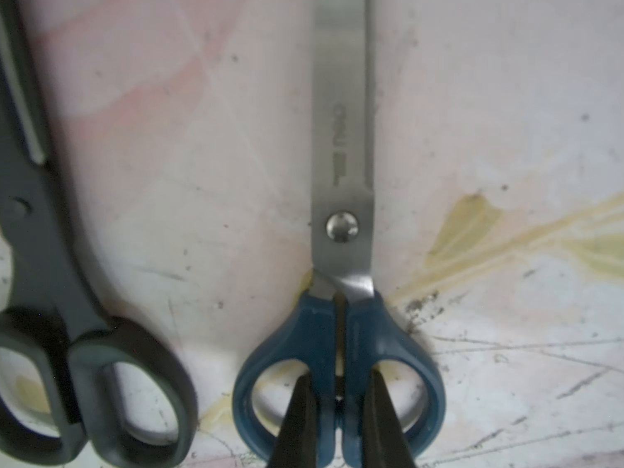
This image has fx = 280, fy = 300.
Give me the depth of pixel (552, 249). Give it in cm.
6.7
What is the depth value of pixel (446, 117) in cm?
5.7
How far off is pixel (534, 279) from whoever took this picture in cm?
7.1
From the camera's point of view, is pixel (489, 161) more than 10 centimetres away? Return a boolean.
False
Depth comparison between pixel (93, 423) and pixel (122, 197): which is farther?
pixel (93, 423)
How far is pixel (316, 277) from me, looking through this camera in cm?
7.2
